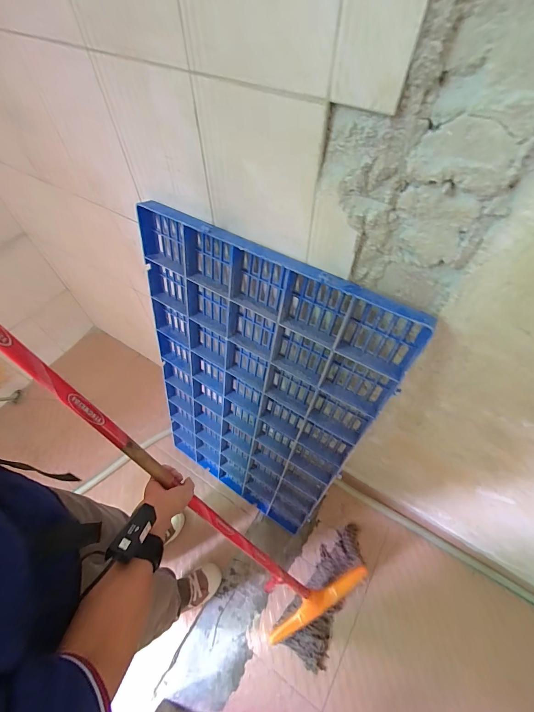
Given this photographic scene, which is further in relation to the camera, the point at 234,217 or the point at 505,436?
the point at 505,436

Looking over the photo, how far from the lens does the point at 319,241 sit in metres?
0.475

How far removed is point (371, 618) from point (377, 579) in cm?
11.7

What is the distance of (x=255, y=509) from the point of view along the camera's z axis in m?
1.161

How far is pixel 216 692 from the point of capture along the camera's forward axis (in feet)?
3.005

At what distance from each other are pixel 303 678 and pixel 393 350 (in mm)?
1074

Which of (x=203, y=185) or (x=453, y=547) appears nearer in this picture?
(x=203, y=185)

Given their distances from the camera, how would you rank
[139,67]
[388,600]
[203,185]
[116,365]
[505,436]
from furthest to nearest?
[116,365] → [388,600] → [505,436] → [203,185] → [139,67]

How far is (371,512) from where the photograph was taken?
116.2 cm

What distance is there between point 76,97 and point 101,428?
1.844 ft

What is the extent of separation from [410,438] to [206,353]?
1.857 feet

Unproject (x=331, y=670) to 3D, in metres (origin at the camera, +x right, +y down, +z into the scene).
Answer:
(0.201, 0.975, 0.946)

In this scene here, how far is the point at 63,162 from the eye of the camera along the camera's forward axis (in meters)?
0.681

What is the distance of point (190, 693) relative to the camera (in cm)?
91.5

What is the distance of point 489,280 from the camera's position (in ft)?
1.314

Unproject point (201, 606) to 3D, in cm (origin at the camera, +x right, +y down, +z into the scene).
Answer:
(-21.5, 82.5, 100.6)

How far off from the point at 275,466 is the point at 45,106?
98.2 centimetres

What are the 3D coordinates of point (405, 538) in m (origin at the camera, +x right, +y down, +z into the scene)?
(0.506, 0.669, 1.118)

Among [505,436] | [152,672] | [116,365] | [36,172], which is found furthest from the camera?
[116,365]

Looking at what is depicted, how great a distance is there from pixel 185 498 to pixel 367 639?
0.960 m

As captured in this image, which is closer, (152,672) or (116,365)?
(152,672)

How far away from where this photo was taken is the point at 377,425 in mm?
814

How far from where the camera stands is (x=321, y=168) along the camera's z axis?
0.397m
